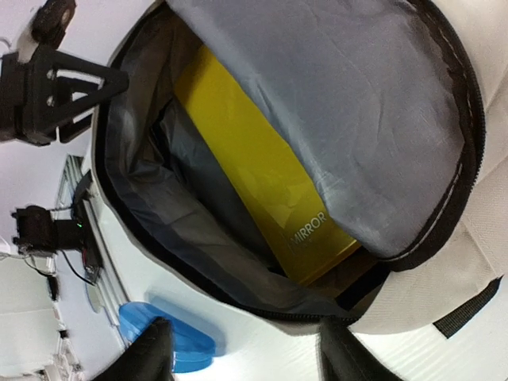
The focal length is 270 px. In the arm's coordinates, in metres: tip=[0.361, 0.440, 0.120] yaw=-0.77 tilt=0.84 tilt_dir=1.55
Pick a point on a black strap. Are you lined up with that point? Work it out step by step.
Black strap: at (452, 323)
Going straight down, the gripper lands at: (288, 309)
Offset right in the picture ≈ 0.081 m
Offset up in the picture ≈ -0.034 m
Picture right, in the arm's axes = (cos(yaw), sin(yaw)) = (cos(-0.77), sin(-0.77)) = (0.718, -0.696)
Picture up, in the arm's axes = (-sin(yaw), cos(yaw)) = (0.696, 0.718)
Move = offset right * picture right + offset up * picture up = 0.081 * (0.718, -0.696) + (-0.034) * (0.696, 0.718) = (0.034, -0.081) m
Target = tip + move = (0.361, 0.440) + (0.034, -0.081) = (0.395, 0.359) m
Distance to move = sqrt(0.034^2 + (-0.081)^2) = 0.088 m
Lined up (within 0.02 m)? 0.088 >= 0.02, so no
